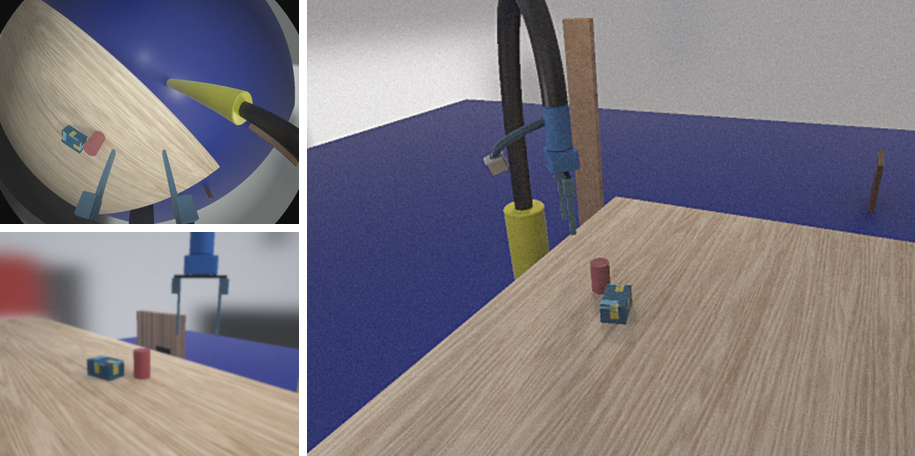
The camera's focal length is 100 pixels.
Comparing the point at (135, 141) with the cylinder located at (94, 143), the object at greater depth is the point at (135, 141).
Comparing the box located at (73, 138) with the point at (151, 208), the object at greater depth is the point at (151, 208).
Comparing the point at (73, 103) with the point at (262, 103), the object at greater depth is the point at (262, 103).
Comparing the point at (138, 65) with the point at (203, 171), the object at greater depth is the point at (138, 65).
